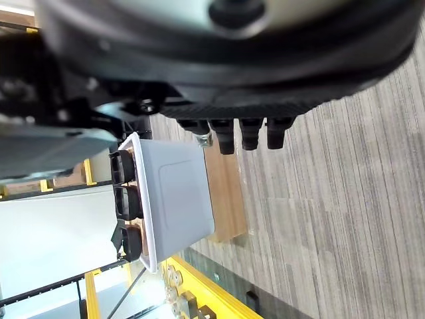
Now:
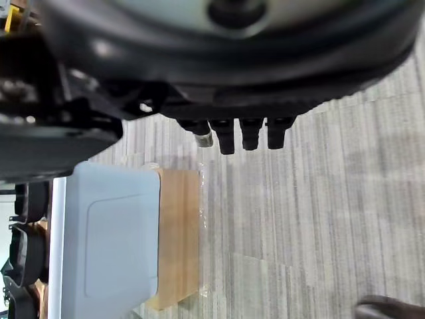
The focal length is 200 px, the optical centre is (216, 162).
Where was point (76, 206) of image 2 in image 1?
[149, 170]
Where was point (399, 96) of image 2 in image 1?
hidden
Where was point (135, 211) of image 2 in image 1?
[189, 175]
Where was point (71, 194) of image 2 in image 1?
[145, 162]
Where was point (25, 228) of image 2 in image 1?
[124, 186]
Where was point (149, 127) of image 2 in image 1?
hidden
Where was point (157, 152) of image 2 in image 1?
hidden
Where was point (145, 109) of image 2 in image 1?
on the gripper
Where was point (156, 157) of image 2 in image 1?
hidden
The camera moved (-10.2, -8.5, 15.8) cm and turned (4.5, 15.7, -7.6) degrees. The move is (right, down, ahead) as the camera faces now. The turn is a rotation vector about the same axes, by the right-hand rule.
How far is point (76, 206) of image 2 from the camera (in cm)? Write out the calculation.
Match in image 1: (149, 170)
Lens distortion: small
With the camera's turn undone = (149, 170) rotated by (-4.5, -15.7, 7.6) degrees = (78, 174)
Shift in y = 174 - 206 = -32 px
Pixels from centre = 174 - 162 = 12 px
Depth = (focal length * move down - pixels from centre * move ahead) / shift = (200 * (-8.5) - 12 * 15.8) / (-32) = (-1700 - 189.6) / (-32) = -1889.6 / (-32) = 59.0 cm
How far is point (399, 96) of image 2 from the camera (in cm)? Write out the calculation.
Match in image 1: hidden, so can't triangulate
Estimated depth ≈ 49.4 cm
